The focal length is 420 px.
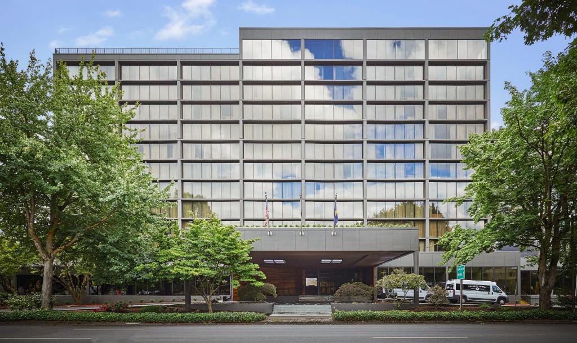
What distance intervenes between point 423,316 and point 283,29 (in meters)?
42.1

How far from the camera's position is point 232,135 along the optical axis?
179 feet

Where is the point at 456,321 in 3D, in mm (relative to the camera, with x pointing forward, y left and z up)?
(22797, -8996, -8089)

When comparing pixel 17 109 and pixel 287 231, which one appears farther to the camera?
pixel 287 231

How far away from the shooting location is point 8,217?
25.0 metres

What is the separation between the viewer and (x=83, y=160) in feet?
70.8

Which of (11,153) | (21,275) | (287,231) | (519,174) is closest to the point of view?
(11,153)

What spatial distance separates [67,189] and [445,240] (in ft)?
74.9

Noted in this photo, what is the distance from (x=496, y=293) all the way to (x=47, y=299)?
120 ft

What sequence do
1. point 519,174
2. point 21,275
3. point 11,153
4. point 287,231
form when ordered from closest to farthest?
point 11,153 < point 519,174 < point 287,231 < point 21,275

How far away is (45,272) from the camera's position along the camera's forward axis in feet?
77.8

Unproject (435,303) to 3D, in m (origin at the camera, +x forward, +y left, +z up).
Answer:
(27.80, -9.64, -8.65)

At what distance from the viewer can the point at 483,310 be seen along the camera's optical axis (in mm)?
25750

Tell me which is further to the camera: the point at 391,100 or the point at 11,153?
the point at 391,100

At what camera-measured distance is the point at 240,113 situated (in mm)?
53969

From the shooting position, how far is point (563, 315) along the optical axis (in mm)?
22656

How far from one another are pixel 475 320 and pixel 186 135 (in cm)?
4117

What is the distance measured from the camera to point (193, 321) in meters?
22.8

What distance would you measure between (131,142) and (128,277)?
28.9 feet

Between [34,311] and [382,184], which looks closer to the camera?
[34,311]

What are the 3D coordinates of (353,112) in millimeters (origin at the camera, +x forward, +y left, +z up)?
(55062, -8363, 7705)

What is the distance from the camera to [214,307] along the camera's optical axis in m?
28.2

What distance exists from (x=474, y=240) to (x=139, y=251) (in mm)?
19897
